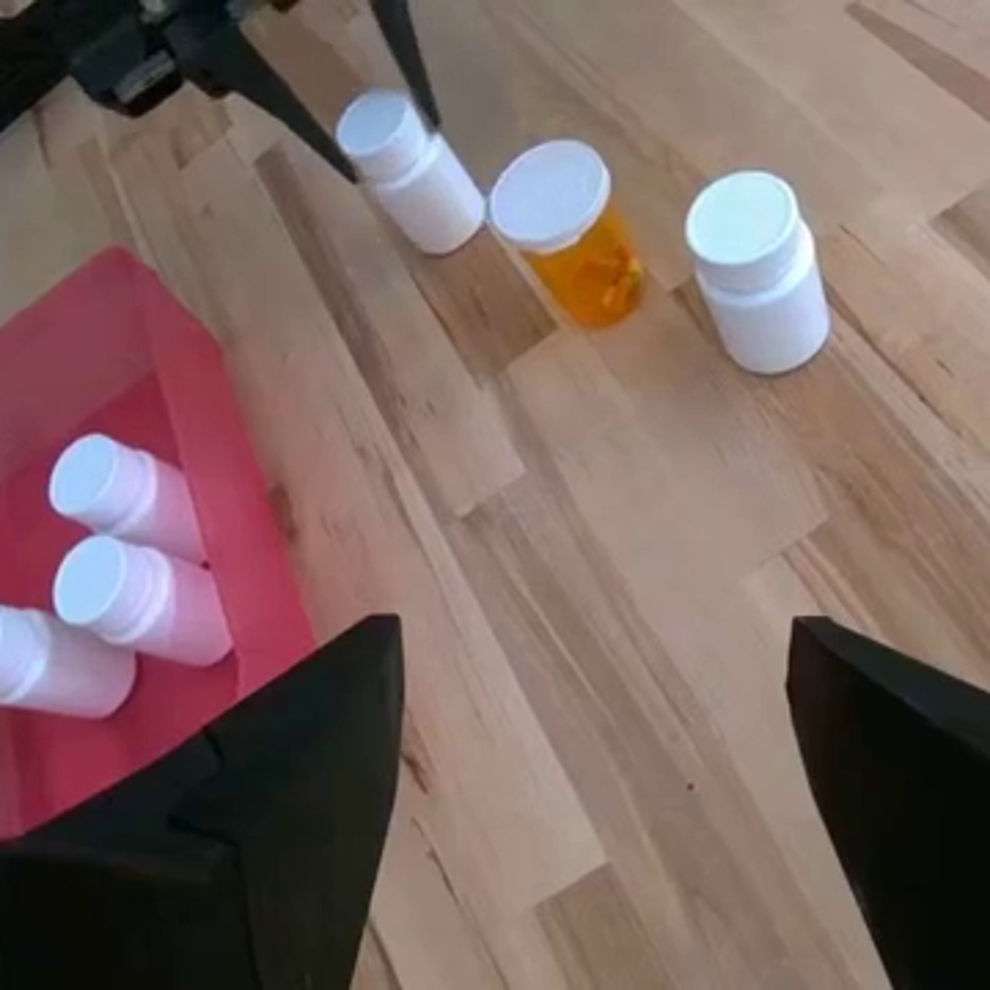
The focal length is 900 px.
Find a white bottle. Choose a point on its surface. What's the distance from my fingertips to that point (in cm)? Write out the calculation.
Where the fingertips would meet: at (612, 647), depth ≈ 10.9 cm
White bottle: at (413, 174), depth ≈ 38.2 cm
Forward = object depth − fingertip depth = 38.2 − 10.9 = 27.3 cm
Right of the fingertips ≈ -5.8 cm
Down from the fingertips ≈ -15.6 cm
Distance = √(forward² + right² + down²) = √(27.3² + (-5.8)² + (-15.6)²) = 32.0 cm
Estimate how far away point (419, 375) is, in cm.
40.5
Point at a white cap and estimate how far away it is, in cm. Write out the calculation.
Pixel: (554, 188)
Edges: (510, 241), (590, 150)
Span in the image = √((590 − 510)² + (241 − 150)²) = 121 px
Real span ≈ 4.4 cm
Distance from the camera = focal length × real span / span in the image = 900 × 4.4 / 121 = 32.7 cm
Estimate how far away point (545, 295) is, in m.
0.392
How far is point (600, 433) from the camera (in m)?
0.357
